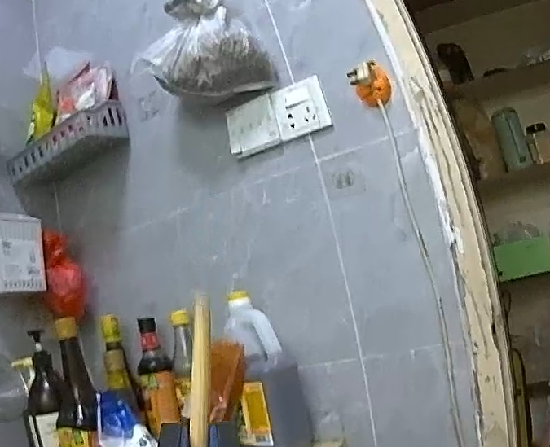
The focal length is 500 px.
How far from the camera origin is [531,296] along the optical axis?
1731mm

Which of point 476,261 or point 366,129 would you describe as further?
point 366,129

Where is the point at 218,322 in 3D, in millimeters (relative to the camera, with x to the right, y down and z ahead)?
(-91, 162, 803)

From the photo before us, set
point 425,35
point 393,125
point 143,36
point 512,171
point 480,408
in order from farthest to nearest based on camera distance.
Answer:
1. point 425,35
2. point 512,171
3. point 143,36
4. point 393,125
5. point 480,408

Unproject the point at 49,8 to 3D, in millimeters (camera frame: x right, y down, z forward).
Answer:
(-526, -559, 1078)

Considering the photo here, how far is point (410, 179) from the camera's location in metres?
0.692

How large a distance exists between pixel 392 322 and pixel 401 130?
0.889 feet

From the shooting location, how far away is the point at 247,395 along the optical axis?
2.171ft

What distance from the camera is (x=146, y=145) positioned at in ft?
2.957

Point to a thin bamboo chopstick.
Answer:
(196, 383)

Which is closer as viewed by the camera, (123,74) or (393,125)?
(393,125)

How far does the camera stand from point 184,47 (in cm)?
75.9

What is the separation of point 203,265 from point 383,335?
320mm

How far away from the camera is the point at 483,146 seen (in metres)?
1.834

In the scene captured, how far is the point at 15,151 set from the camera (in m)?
0.952

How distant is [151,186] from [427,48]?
54.8 cm

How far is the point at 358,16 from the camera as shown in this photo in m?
0.737

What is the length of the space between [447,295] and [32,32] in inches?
43.09
